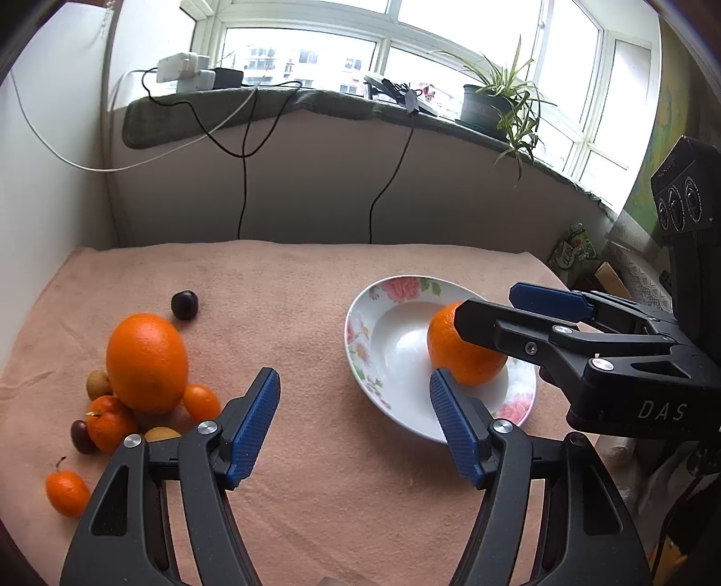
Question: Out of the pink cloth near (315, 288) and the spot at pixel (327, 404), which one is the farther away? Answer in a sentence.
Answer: Between the pink cloth near (315, 288) and the spot at pixel (327, 404), the greater distance from the camera belongs to the pink cloth near (315, 288).

